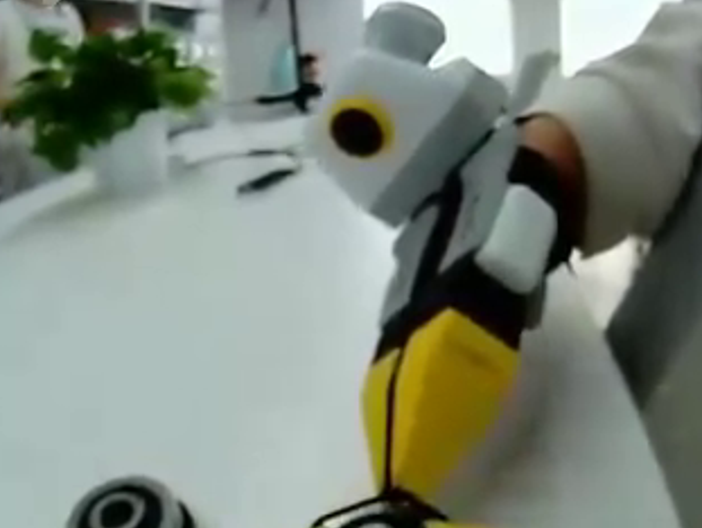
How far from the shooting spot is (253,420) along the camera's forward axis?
0.195m

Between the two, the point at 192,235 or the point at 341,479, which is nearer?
the point at 341,479

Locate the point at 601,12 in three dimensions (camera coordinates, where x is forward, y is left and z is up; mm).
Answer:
(4341, -2748, 2909)

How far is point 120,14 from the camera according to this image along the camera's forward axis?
300.9cm

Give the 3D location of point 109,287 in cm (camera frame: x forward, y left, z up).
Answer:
(35.2, 19.4, -1.5)

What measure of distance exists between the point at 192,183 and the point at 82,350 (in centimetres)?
49.6

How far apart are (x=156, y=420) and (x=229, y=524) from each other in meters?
0.074

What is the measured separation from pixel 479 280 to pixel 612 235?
0.418ft

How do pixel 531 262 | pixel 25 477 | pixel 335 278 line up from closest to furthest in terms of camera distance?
pixel 531 262 → pixel 25 477 → pixel 335 278

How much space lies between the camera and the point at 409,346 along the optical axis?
0.133 metres

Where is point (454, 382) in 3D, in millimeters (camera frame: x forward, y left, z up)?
(120, -27, -31)

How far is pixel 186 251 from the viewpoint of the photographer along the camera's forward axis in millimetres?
411

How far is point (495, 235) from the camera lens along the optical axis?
0.137m

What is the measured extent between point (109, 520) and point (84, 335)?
0.190 meters

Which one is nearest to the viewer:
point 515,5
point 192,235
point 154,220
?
point 192,235

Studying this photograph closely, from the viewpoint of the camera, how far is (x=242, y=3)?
474.2cm

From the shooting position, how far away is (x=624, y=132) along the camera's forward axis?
0.647 feet

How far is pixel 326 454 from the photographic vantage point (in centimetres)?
17.3

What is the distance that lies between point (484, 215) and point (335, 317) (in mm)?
145

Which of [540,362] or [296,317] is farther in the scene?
[296,317]

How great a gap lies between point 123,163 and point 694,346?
2.527ft

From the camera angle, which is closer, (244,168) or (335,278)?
(335,278)

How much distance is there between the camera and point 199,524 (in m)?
0.142
